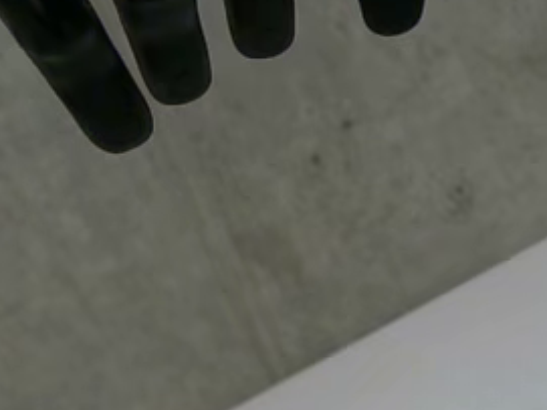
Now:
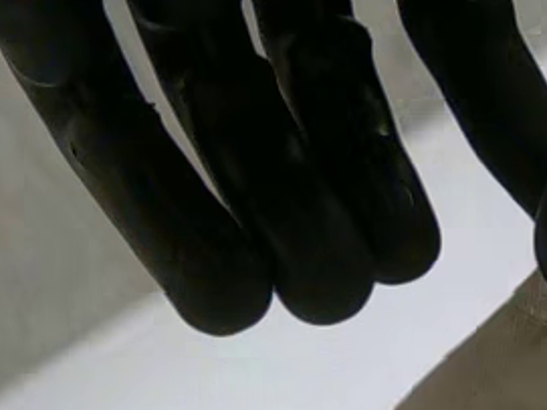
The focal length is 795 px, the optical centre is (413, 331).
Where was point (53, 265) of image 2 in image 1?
[70, 395]
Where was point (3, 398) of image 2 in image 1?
out of view
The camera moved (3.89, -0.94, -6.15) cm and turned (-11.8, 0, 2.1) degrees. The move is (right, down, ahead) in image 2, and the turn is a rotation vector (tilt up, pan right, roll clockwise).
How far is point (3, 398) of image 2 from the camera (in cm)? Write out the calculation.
In image 1: out of view, so can't triangulate
Depth ≈ 62.6 cm
